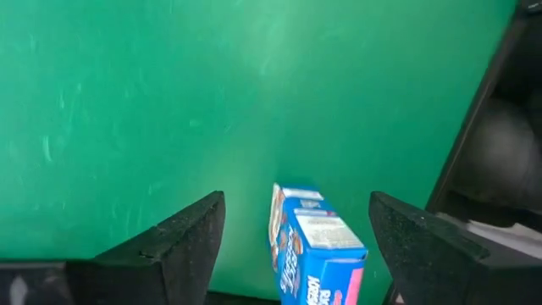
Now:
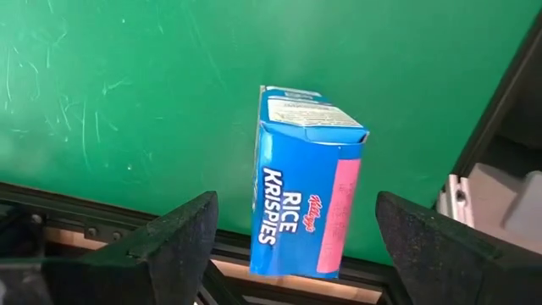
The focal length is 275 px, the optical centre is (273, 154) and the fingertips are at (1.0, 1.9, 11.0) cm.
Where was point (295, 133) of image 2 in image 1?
[327, 255]
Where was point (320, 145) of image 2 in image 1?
[345, 263]
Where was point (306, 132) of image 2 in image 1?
[333, 254]
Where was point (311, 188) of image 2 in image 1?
[336, 287]
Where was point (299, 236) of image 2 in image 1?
out of view
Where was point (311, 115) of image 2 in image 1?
[330, 235]
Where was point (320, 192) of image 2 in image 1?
[341, 289]
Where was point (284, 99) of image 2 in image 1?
[305, 213]
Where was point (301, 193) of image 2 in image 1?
[330, 290]
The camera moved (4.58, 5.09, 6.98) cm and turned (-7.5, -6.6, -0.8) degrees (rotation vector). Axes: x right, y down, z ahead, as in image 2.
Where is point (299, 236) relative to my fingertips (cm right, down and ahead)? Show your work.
Same point in image 1: out of view, so can't triangulate
Estimated depth ≈ 10.7 cm
Right of the camera = (x - centre x) · depth / focal length = (299 - 273) · 10.7 / 275 = 1.0 cm
Down from the camera = (y - centre y) · depth / focal length = (236 - 154) · 10.7 / 275 = 3.2 cm
Offset = (right, down, depth) - fingertips = (1.0, 3.2, 10.7) - (1.0, 1.9, 11.0) = (0.0, 1.3, -0.3) cm
Between the fingers? maybe
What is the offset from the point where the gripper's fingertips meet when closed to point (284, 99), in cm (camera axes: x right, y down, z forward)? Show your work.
Same point in image 1: (305, 213)
Lens distortion: small
Without the rotation = (305, 213) rotated by (7.5, 6.6, 0.8) degrees = (336, 178)
Parallax in y = 178 - 99 = 79 px
Pixels from centre = 178 - 154 = 24 px
Depth = (focal length · move down - pixels from centre · move ahead) / parallax = (275 · 5.09 - 24 · 6.98) / 79 = (1399.75 - 167.52) / 79 = 1232.23 / 79 = 15.6 cm
Right of the camera = (x - centre x) · depth / focal length = (284 - 273) · 15.6 / 275 = 0.6 cm
Down from the camera = (y - centre y) · depth / focal length = (99 - 154) · 15.6 / 275 = -3.1 cm
Offset = (right, down, depth) - fingertips = (0.6, -3.1, 15.6) - (1.0, 1.9, 11.0) = (-0.4, -5.0, 4.6) cm
Between the fingers? no
